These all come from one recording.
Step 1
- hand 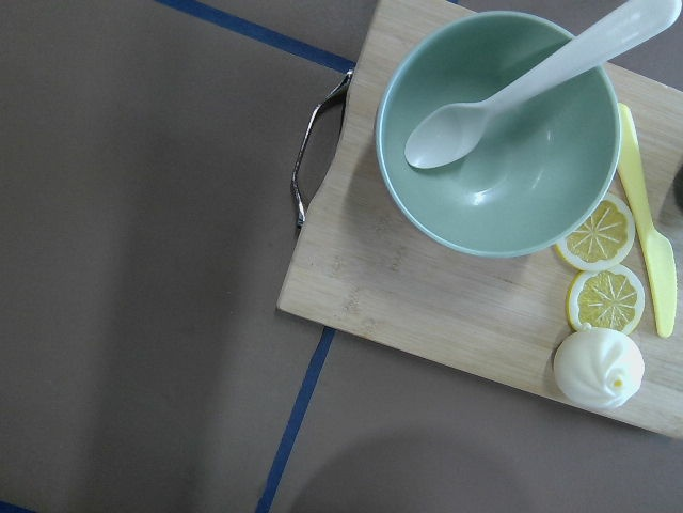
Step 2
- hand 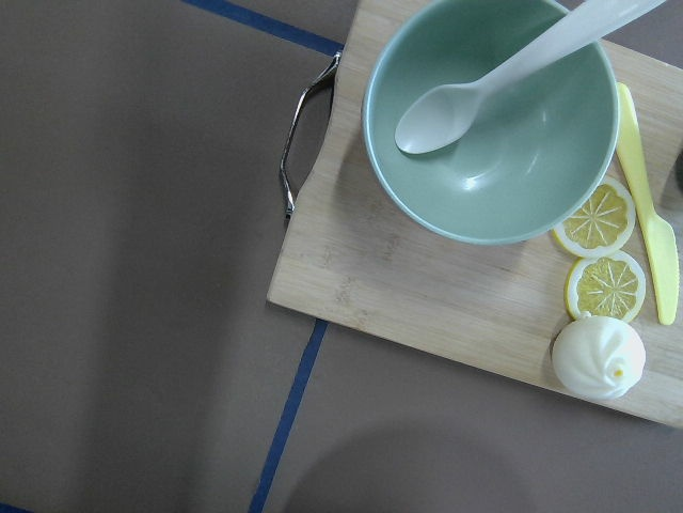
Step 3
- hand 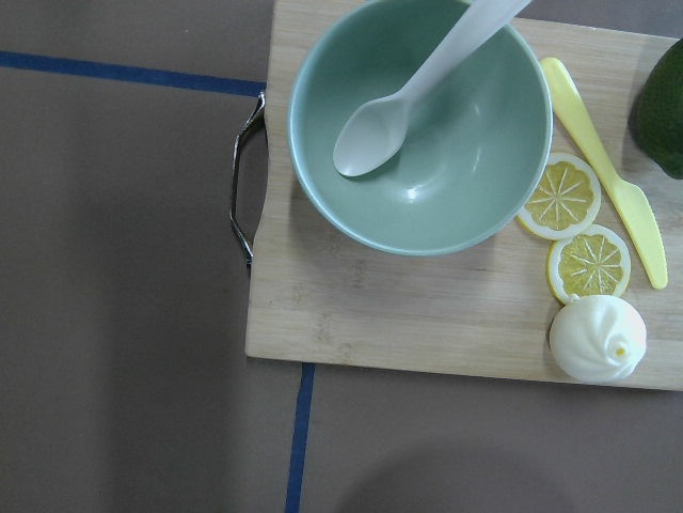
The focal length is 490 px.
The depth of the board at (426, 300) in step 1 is thirty-five centimetres.
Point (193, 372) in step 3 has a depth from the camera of thirty-three centimetres.
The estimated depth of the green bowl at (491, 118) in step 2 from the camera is thirty-one centimetres.
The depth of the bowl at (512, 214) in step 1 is thirty-one centimetres.
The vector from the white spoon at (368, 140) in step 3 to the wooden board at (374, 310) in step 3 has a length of eleven centimetres.
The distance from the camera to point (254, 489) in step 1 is thirty-seven centimetres.
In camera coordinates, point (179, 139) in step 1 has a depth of thirty-four centimetres.
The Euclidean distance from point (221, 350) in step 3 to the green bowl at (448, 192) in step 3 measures eighteen centimetres.
